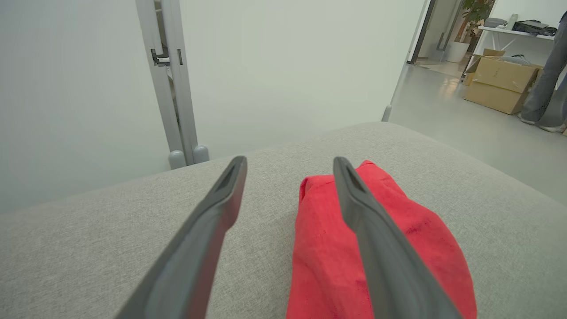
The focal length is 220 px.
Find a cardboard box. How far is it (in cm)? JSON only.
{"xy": [502, 81], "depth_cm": 213.7}
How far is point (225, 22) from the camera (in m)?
0.515
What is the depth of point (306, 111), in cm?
80.4
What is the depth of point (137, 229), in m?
0.232
